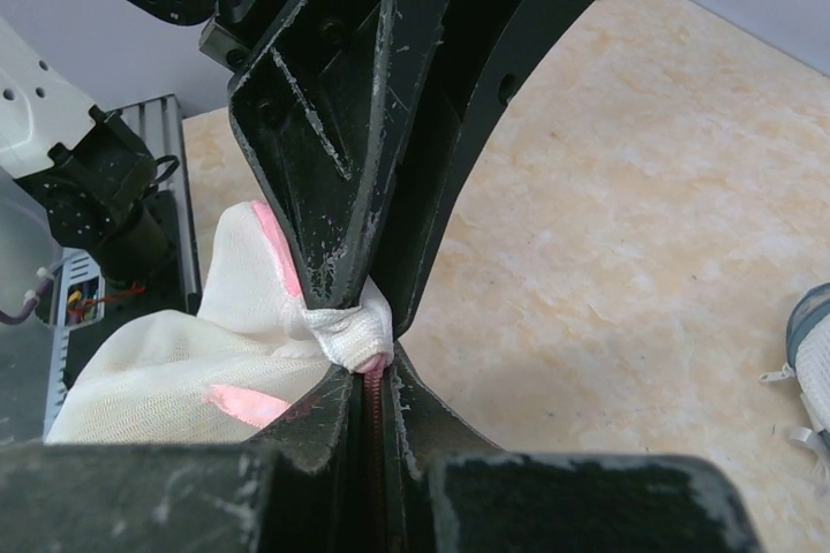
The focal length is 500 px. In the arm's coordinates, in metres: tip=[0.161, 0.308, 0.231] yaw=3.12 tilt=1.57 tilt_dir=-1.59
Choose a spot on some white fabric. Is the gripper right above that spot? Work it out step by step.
White fabric: at (257, 345)
Where the gripper would land: (375, 348)
Error right in the picture: about -0.040 m
Error up in the picture: about 0.010 m
Picture right, in the arm's axes = (cos(yaw), sin(yaw)) = (cos(3.12), sin(3.12)) = (-1.000, 0.022)
Picture up, in the arm's axes = (-sin(yaw), cos(yaw)) = (-0.022, -1.000)
Move = error right * picture right + error up * picture up = -0.040 * (-1.000, 0.022) + 0.010 * (-0.022, -1.000) = (0.040, -0.011) m
Target = tip + move = (0.161, 0.308) + (0.040, -0.011) = (0.201, 0.297) m
Length of the move = sqrt(0.040^2 + (-0.011)^2) = 0.041 m
Lined up (within 0.02 m)? 0.041 >= 0.02, so no
